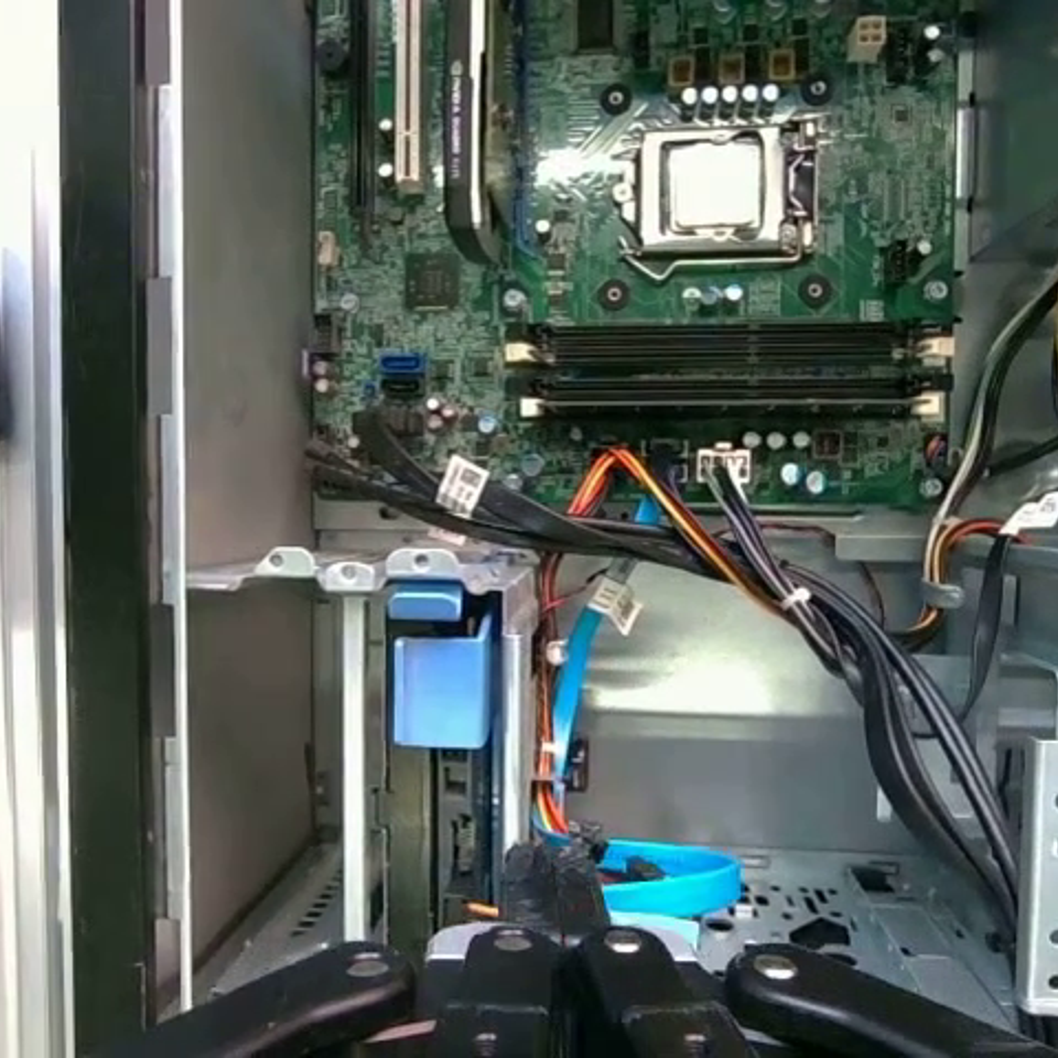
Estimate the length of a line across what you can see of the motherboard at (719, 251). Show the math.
Actual size ≈ 24.4 cm
Edges: (316, 244), (952, 256)
Size in pixels = √((952 − 316)² + (256 − 244)²) = 636 px
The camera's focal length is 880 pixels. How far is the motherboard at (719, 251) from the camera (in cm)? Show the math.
Depth = focal length × actual size ÷ size in pixels = 880 × 24.4 ÷ 636 = 33.8 cm
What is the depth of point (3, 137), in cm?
38.7
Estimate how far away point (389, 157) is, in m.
0.344
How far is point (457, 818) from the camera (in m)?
0.216
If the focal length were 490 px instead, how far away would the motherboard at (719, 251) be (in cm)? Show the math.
Depth = focal length × actual size ÷ size in pixels = 490 × 24.4 ÷ 636 = 18.8 cm
